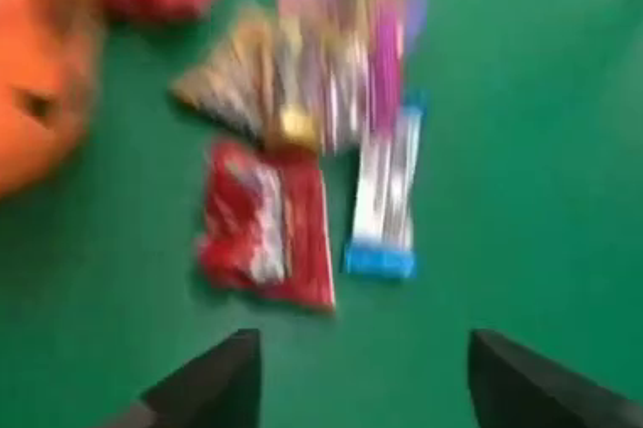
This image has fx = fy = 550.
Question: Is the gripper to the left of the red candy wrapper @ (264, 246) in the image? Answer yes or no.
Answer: no

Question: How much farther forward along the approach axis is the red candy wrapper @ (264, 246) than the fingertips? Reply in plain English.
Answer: In the gripper's forward direction, the gap from the tips to the red candy wrapper @ (264, 246) measures 11.5 cm.

